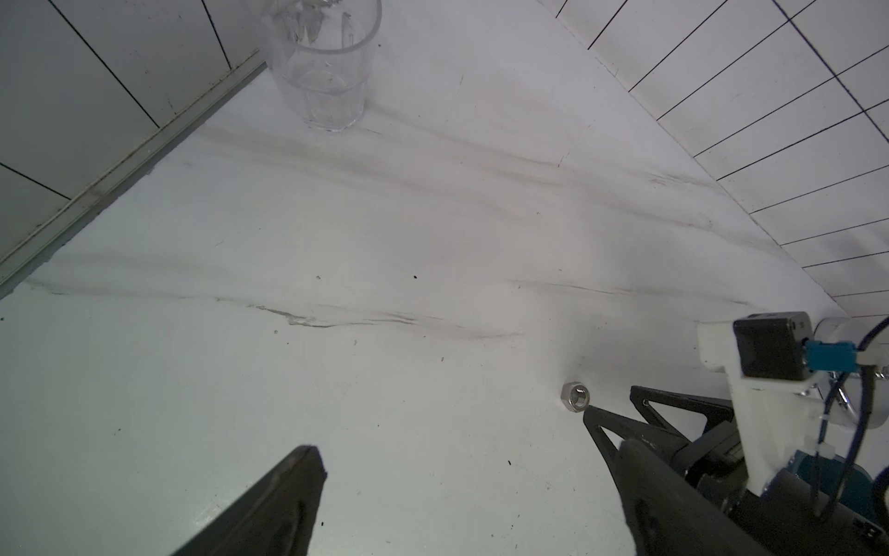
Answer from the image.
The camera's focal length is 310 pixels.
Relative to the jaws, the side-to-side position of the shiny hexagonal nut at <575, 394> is 114 millimeters to the right.
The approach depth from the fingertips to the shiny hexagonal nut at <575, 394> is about 157 millimeters.
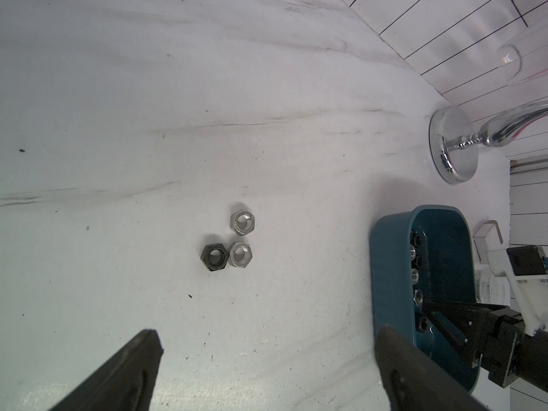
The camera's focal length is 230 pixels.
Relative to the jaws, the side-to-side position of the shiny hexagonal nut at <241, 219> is 18 millimeters to the left.
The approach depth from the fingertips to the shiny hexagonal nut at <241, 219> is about 154 millimeters.
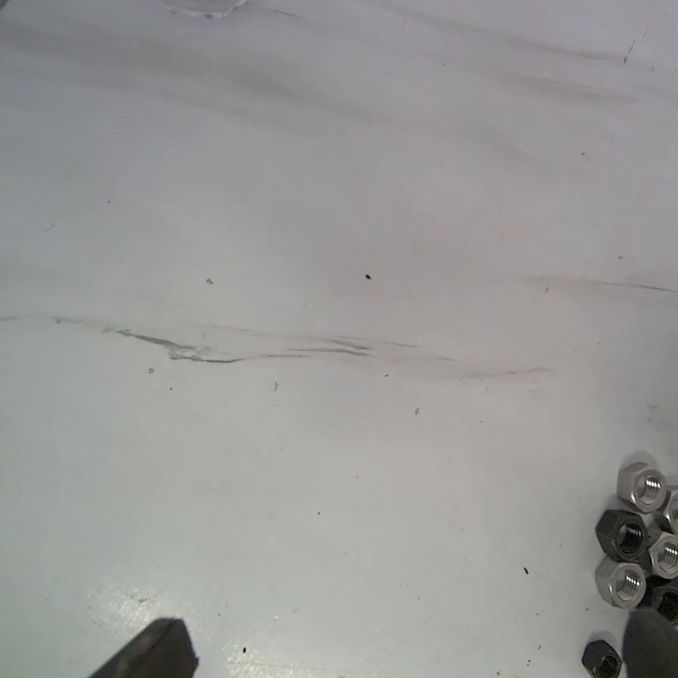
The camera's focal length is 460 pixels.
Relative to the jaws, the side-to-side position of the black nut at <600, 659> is 116 millimeters to the right.
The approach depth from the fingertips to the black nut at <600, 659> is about 96 millimeters.
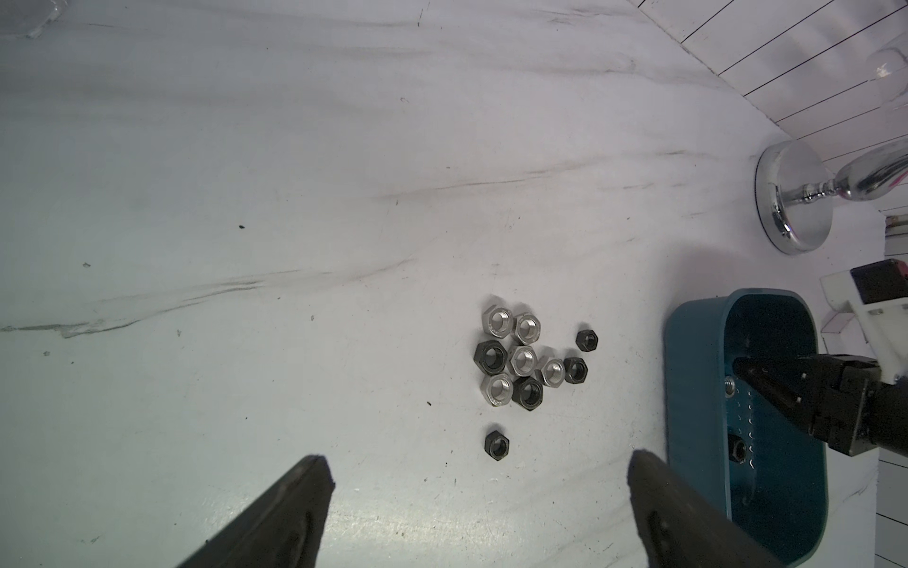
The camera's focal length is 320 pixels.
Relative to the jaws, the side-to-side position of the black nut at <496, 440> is 25 millimeters to the right.
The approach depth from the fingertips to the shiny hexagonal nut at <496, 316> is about 165 millimeters.
